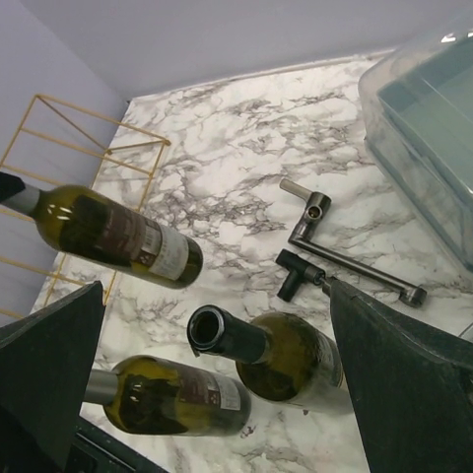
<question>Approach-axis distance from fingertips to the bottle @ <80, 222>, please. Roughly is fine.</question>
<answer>18 centimeters</answer>
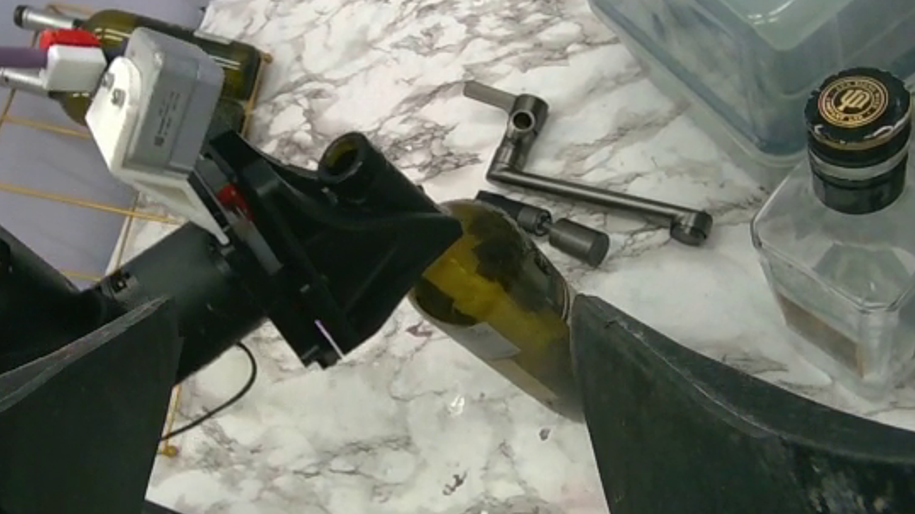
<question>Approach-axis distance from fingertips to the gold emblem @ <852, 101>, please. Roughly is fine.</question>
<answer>8 centimeters</answer>
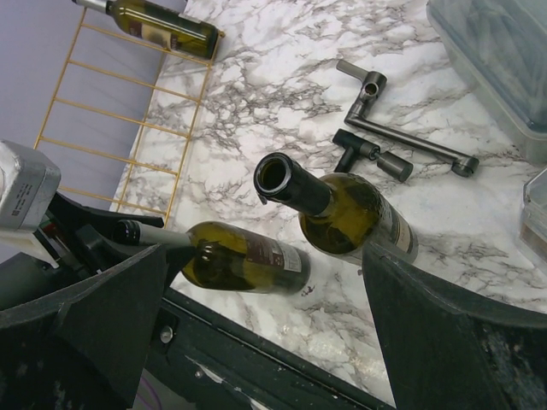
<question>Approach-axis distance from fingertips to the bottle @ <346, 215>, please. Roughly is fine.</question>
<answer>8 centimeters</answer>
